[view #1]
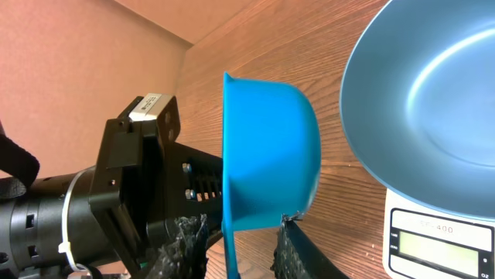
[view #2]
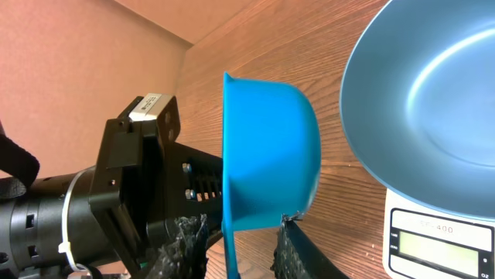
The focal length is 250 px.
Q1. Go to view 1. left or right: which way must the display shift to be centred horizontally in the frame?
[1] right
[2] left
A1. 2

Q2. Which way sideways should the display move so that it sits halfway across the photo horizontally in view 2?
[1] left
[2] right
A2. 1

